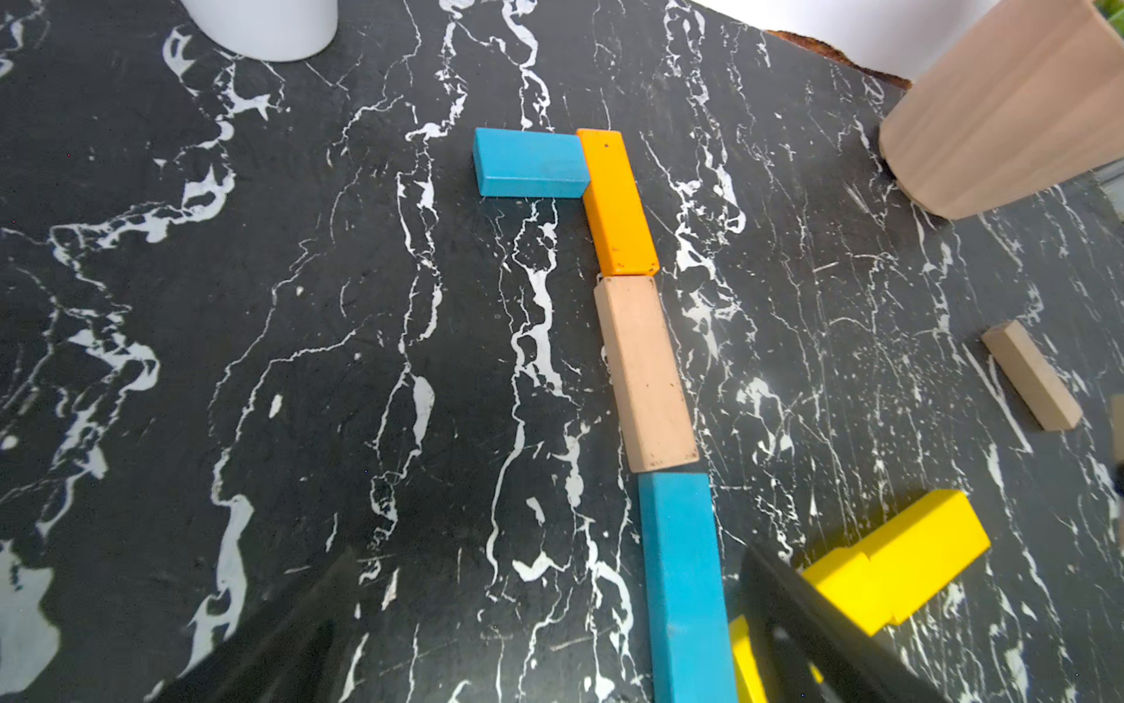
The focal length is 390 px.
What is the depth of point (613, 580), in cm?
16.9
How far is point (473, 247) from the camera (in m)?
0.198
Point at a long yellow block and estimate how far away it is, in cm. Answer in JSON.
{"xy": [880, 577], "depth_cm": 18.9}
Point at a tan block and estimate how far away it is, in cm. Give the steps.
Location: (653, 413)
Edges: (624, 276), (665, 466)
Size in pixels = √((665 − 624)² + (466 − 276)²) = 194 px
Physical size ≈ 8.9 cm
Depth = focal length × physical size / size in pixels = 390 × 8.9 / 194 = 17.9 cm
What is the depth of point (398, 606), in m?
0.144
